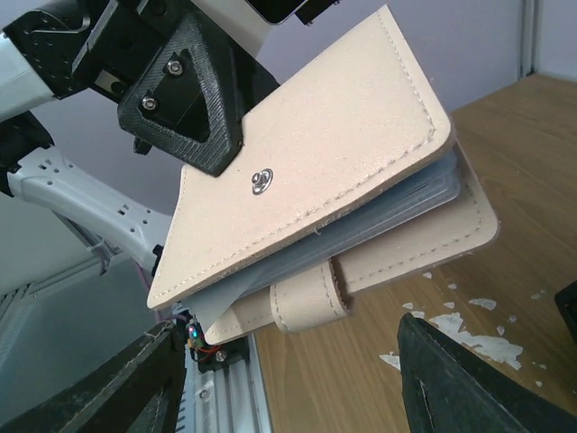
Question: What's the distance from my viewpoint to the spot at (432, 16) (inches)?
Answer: 26.4 in.

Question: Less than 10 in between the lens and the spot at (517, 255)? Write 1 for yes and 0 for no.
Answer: 0

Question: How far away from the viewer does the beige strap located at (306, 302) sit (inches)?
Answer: 3.8 in.

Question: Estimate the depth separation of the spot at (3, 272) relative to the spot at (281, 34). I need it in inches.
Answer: 7.0 in.

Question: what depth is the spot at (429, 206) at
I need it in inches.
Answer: 3.2 in.

